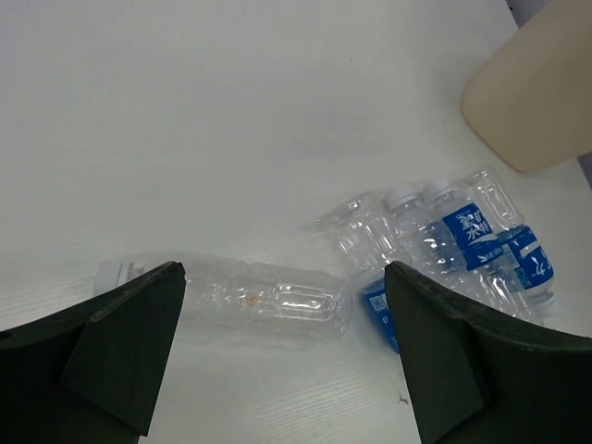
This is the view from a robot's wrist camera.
I need to move sideways to line up with the bottle @ (265, 302), and the move is 0.025 m to the left.
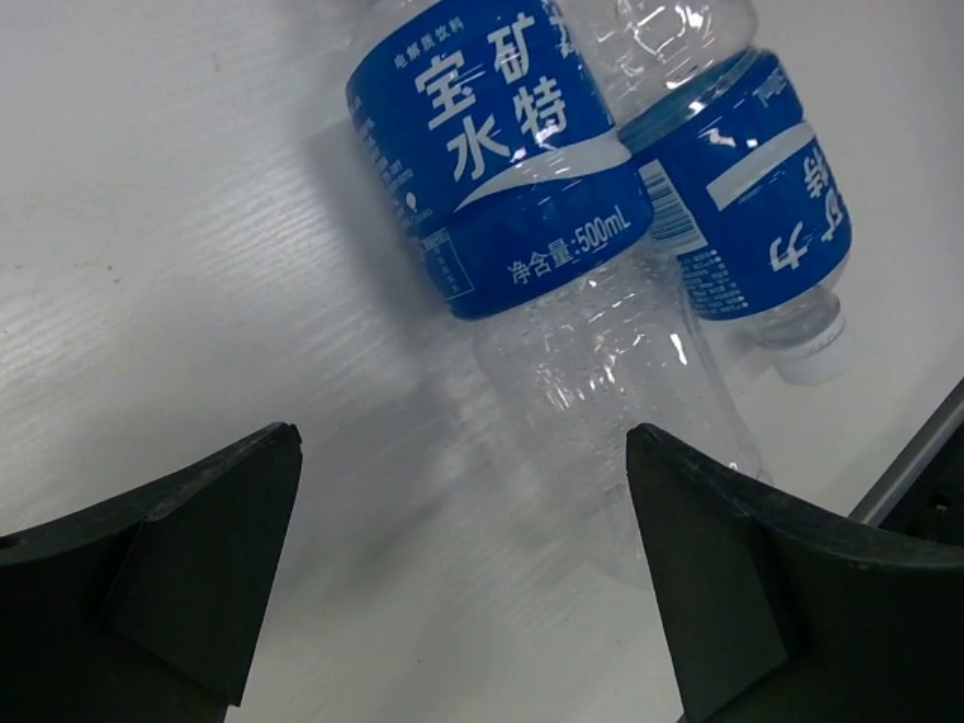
I need to move sideways to line up with the blue-labelled bottle @ (479, 113), and the move is 0.005 m to the right.
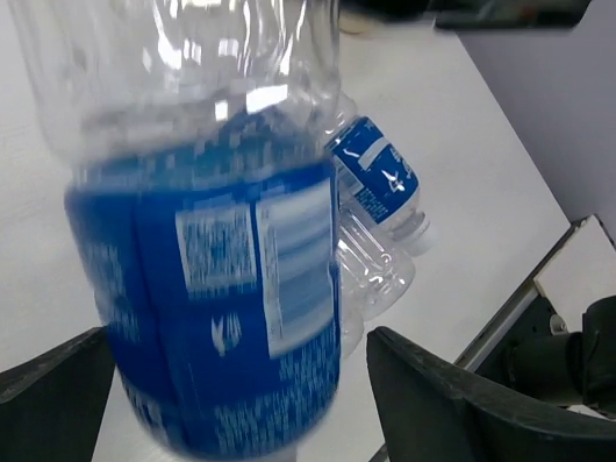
I need to move sideways to line up with the bottle @ (378, 185), and the move is 0.093 m to the right.
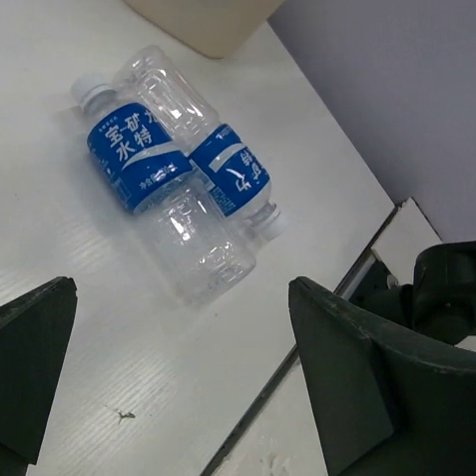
I need to move sideways to line up with the blue-labelled bottle @ (142, 164), and the move is 0.035 m to the left.
